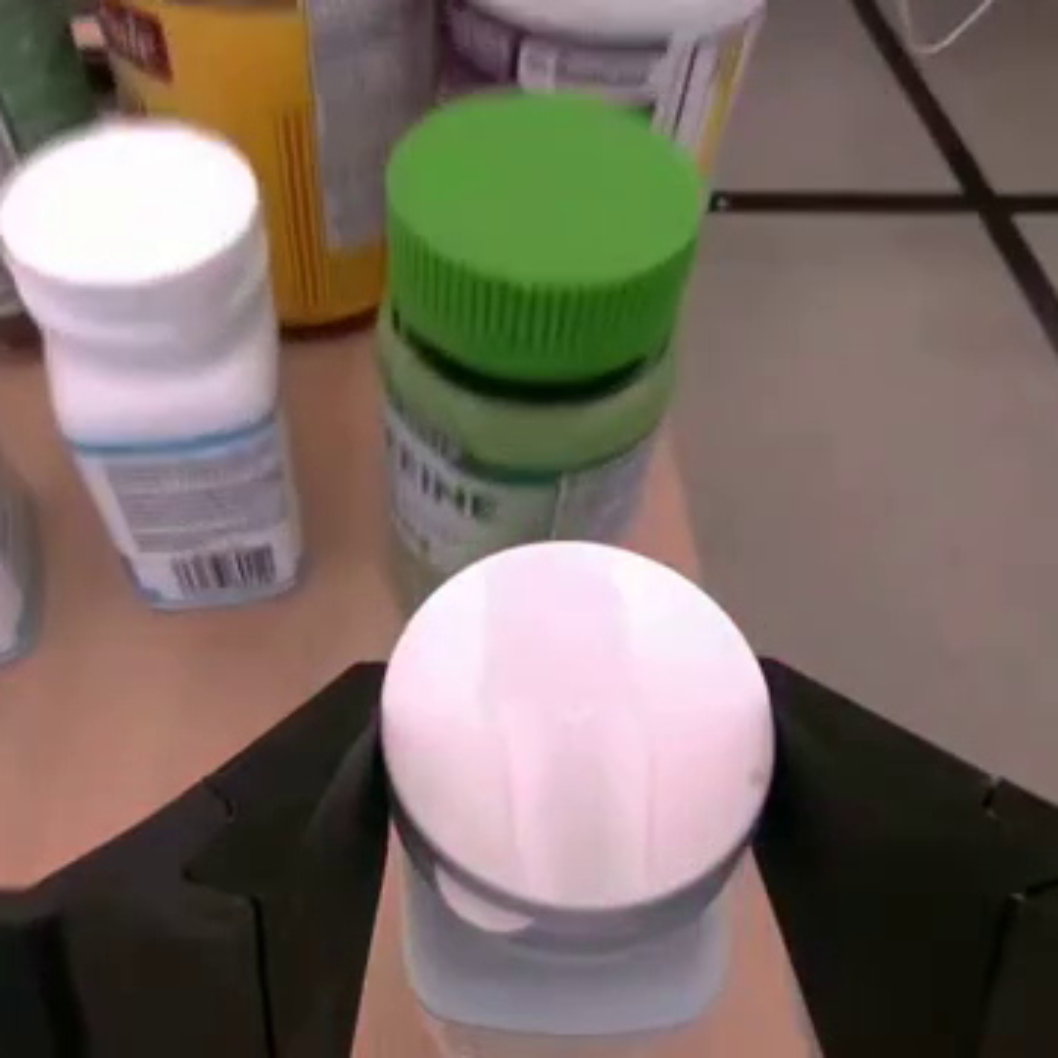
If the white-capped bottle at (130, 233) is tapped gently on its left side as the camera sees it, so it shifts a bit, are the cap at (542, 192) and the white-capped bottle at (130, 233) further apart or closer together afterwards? closer together
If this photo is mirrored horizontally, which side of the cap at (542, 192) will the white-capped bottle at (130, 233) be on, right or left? right
